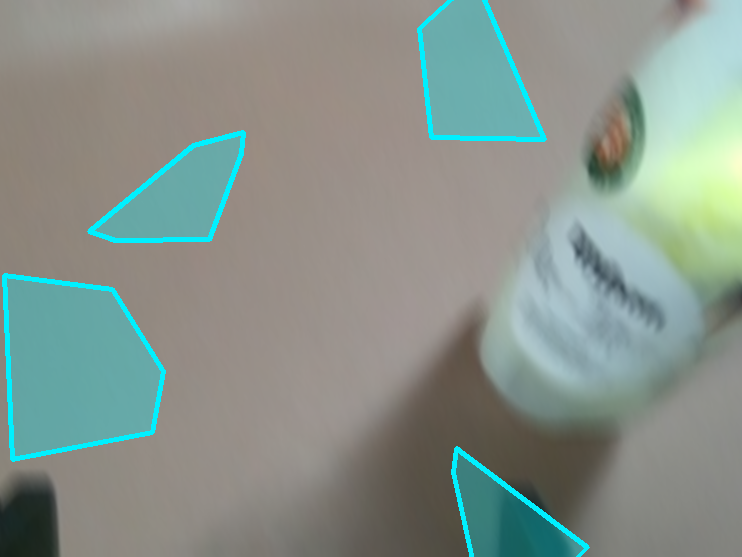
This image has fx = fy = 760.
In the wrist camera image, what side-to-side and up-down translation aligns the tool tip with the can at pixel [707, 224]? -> Right: 11.2 centimeters / up: 6.6 centimeters.
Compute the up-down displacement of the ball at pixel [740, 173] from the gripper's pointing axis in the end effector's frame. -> Up: 7.9 centimeters.
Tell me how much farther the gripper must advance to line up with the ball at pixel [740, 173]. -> 3.1 centimeters.
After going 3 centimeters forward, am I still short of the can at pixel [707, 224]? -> Yes.
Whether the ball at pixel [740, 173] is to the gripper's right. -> Yes.
